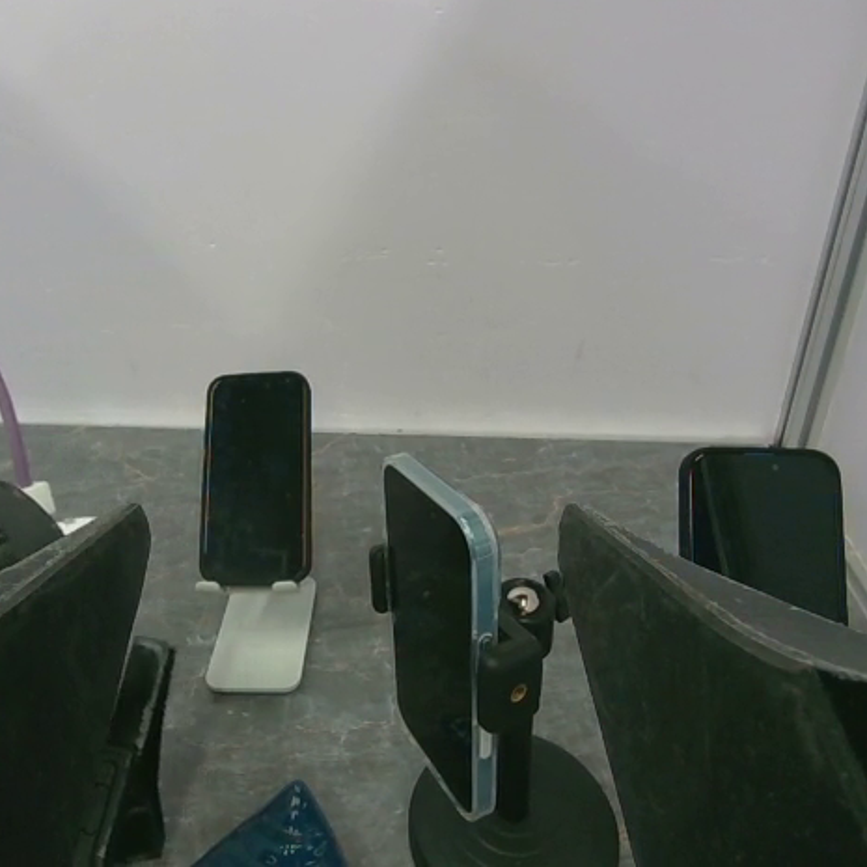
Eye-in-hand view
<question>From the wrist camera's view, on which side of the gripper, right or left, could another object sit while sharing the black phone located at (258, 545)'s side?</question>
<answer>left</answer>
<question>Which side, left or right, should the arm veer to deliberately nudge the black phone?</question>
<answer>left</answer>
